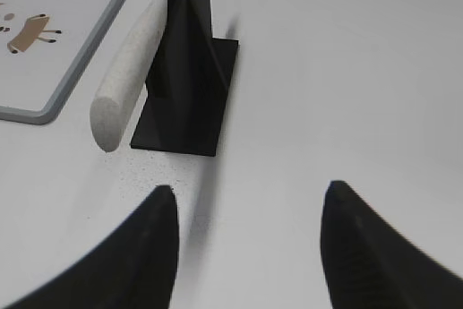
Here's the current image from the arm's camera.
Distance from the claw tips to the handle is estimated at 15 centimetres.
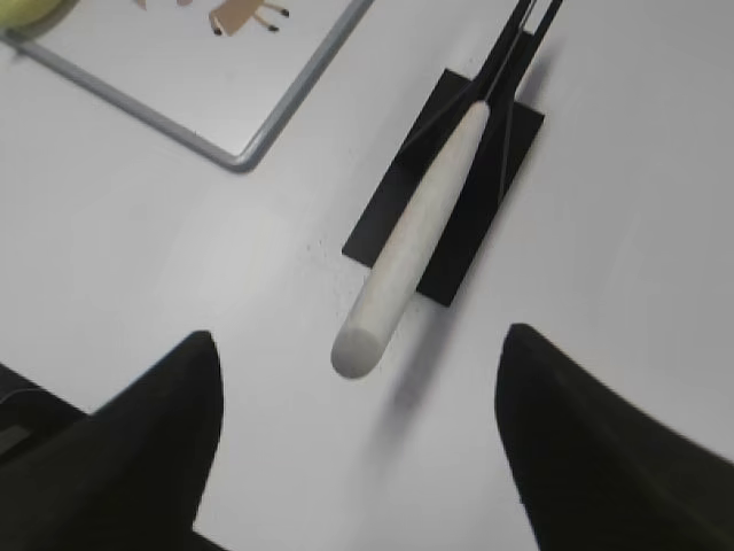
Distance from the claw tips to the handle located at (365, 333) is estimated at 9 centimetres.
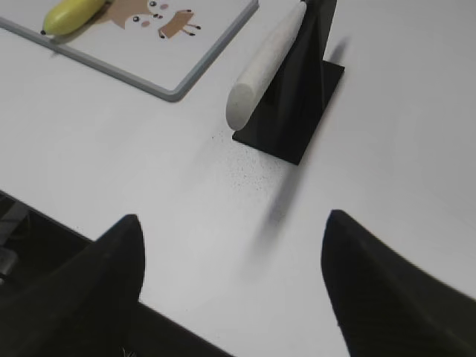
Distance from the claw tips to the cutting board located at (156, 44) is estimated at 41 centimetres.
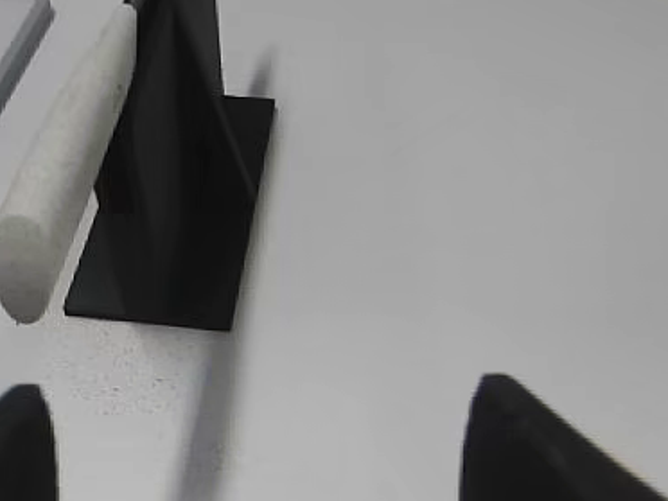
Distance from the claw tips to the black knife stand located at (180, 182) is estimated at 29 centimetres.
